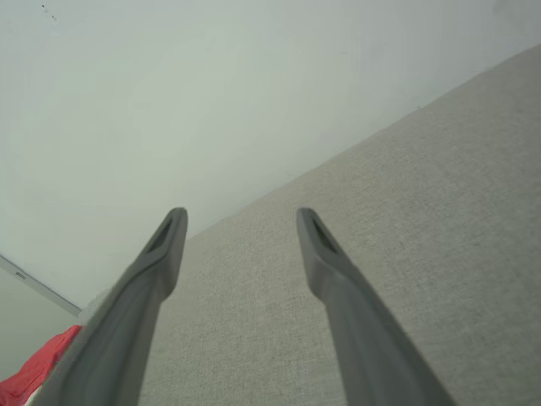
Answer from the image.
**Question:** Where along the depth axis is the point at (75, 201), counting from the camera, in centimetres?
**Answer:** About 70.6 cm.

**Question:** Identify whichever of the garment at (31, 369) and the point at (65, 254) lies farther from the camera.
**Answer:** The point at (65, 254) sits farther back.

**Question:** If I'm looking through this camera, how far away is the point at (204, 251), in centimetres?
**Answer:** About 45.6 cm.

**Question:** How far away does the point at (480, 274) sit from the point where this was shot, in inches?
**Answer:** Looks like 7.9 in.

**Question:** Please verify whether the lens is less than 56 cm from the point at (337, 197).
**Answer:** Yes

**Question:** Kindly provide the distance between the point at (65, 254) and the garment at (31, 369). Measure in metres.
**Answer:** Roughly 0.402 m.

